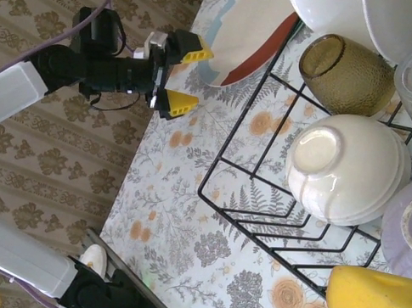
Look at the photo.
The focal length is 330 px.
the amber-brown cup at pixel x=348, y=73 tip-to-tip length ... 9.8cm
camera-to-cream bowl at pixel x=348, y=170 distance ... 28.9cm
distance between the dish rack at pixel x=250, y=210 and the patterned plate at pixel x=245, y=31 ... 35.8cm
